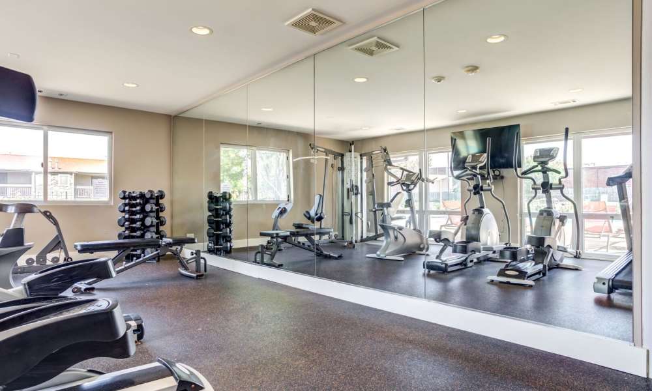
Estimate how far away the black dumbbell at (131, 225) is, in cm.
626.6
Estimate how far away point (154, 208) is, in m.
6.375
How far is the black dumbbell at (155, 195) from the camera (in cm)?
643.4
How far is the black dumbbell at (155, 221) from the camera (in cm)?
640.4
